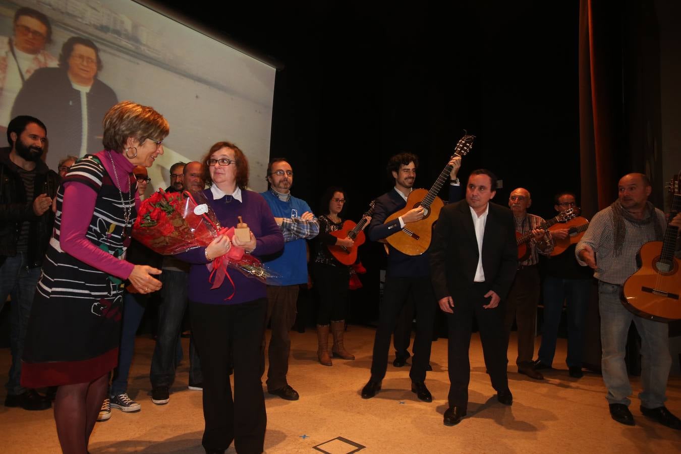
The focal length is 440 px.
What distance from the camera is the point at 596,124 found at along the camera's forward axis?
4.52m

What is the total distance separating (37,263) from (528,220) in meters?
4.20

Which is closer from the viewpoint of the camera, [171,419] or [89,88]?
[171,419]

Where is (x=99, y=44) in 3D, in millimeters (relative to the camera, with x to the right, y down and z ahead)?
(-2298, -1745, 4227)

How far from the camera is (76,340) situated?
166cm

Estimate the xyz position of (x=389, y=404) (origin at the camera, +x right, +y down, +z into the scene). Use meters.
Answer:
(0.36, 1.30, 3.23)

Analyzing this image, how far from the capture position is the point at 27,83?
12.4 ft

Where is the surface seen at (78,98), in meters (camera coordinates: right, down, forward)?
(-2.42, -1.19, 4.10)

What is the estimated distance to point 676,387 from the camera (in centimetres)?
381

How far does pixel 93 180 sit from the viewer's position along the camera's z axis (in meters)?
1.67

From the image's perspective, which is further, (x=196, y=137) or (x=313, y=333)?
(x=313, y=333)

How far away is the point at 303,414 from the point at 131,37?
3.98m

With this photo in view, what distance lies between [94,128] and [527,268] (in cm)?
444

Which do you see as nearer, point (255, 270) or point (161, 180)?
point (255, 270)

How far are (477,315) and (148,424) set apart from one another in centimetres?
225

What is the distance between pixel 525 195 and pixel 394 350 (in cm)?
234

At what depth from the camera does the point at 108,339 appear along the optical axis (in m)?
1.80

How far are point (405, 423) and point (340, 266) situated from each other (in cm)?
225

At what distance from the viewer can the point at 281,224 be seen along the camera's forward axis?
303 cm

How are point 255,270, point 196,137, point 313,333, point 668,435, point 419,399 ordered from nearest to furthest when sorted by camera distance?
1. point 255,270
2. point 668,435
3. point 419,399
4. point 196,137
5. point 313,333

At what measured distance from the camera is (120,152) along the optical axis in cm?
182

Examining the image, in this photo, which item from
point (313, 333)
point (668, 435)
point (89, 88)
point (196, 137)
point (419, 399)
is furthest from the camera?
point (313, 333)

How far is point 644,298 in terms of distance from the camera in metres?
2.85
